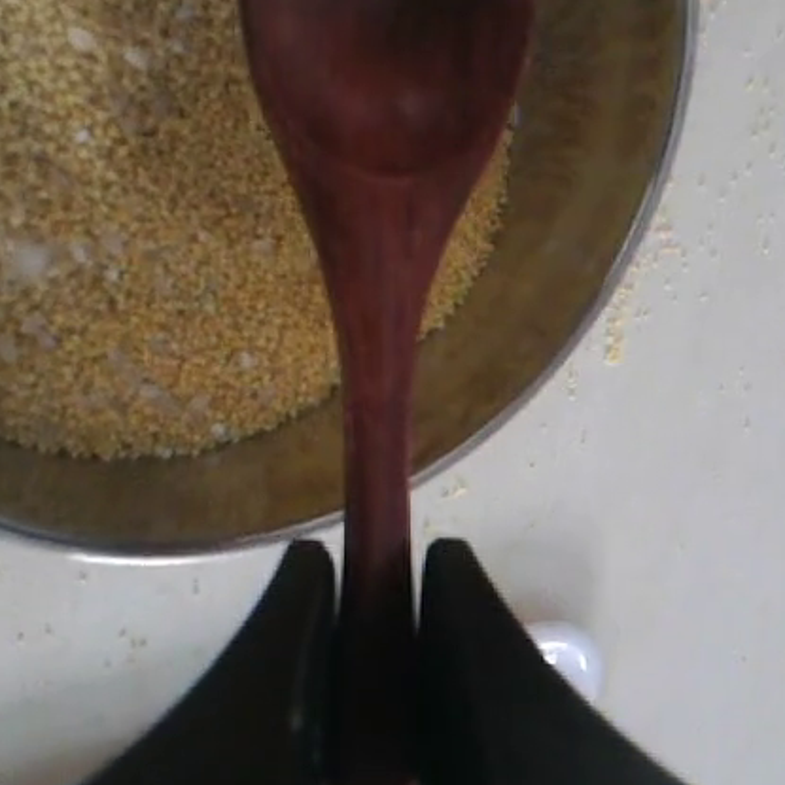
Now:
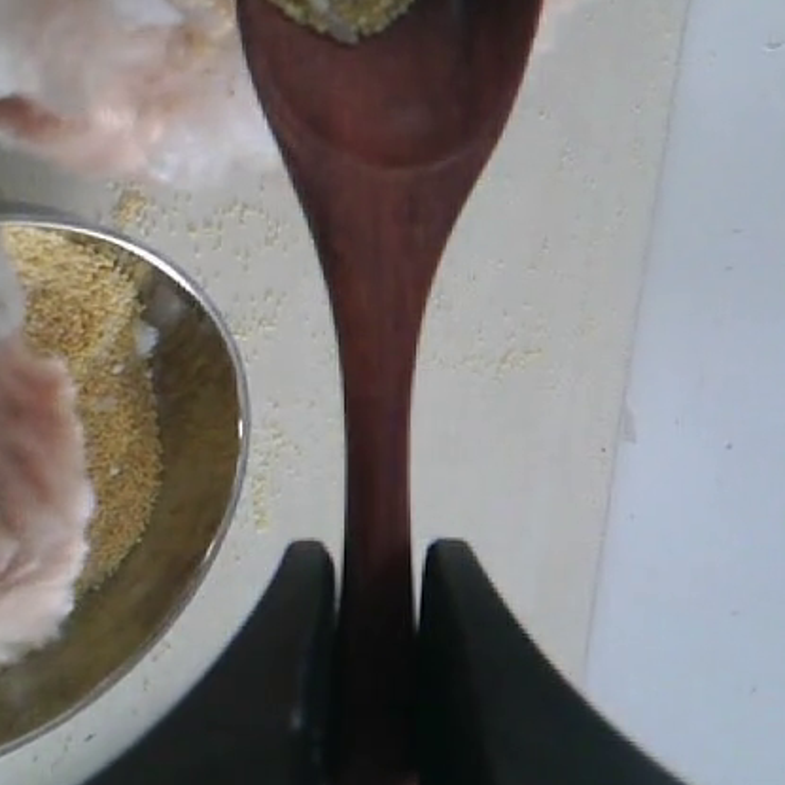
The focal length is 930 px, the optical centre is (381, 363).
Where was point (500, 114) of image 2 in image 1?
moved
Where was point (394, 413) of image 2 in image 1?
moved
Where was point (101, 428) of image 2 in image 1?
hidden
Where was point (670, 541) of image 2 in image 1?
out of view
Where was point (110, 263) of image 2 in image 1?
out of view
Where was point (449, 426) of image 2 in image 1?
out of view
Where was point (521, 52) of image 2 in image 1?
moved
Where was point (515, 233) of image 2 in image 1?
out of view
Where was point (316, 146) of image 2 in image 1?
moved
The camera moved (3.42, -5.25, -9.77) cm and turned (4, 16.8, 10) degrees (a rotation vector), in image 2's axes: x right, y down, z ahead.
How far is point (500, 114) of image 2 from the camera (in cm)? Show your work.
Same point in image 1: it moved, so can't triangulate
Depth by eye ~ 10.9 cm
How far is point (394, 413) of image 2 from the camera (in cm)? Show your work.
Same point in image 1: it moved, so can't triangulate
Depth by eye ~ 10.4 cm
